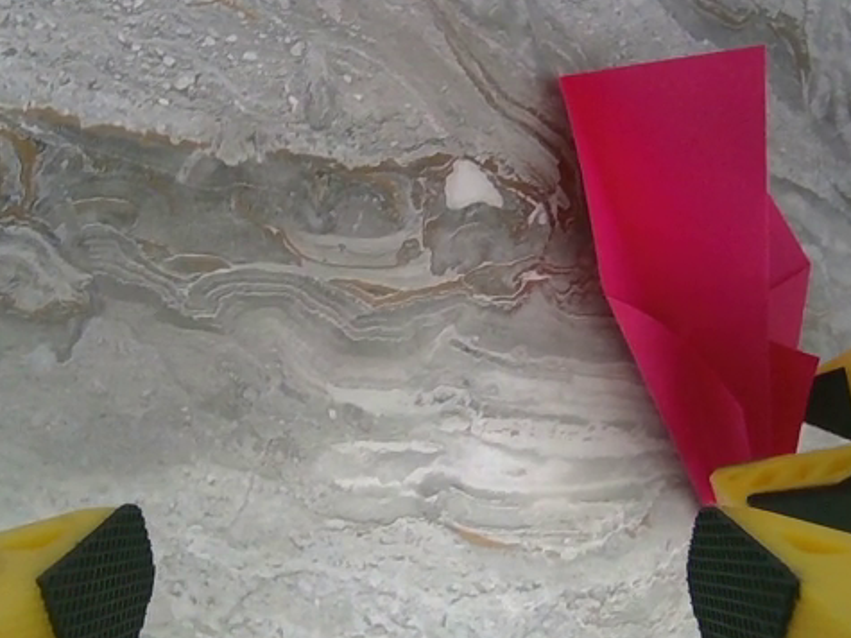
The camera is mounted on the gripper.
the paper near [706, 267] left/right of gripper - Right
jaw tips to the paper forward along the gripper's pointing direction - 14.3 cm
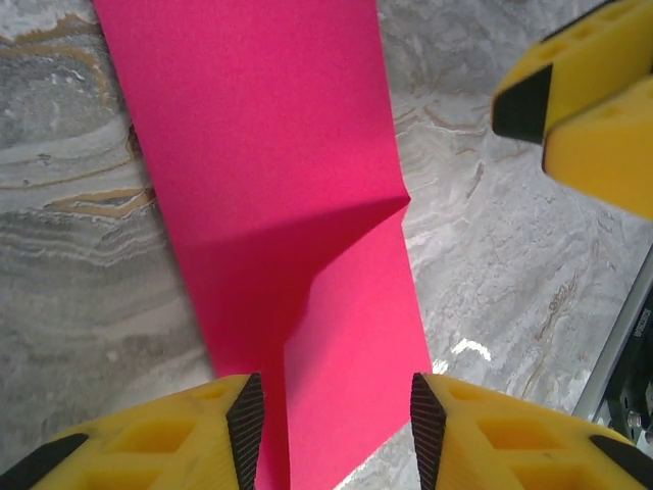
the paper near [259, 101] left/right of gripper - Left
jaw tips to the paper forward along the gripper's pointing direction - 6.4 cm
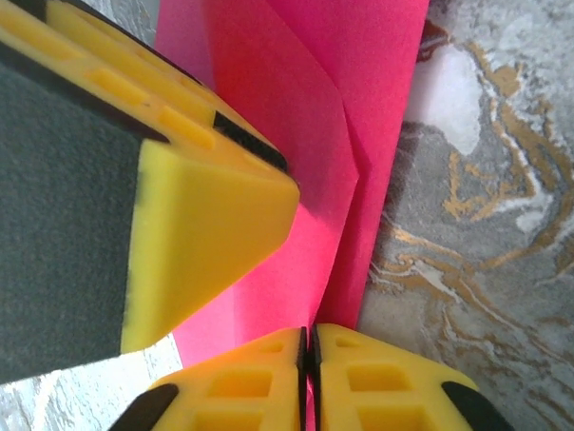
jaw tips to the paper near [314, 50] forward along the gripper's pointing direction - 2.6 cm
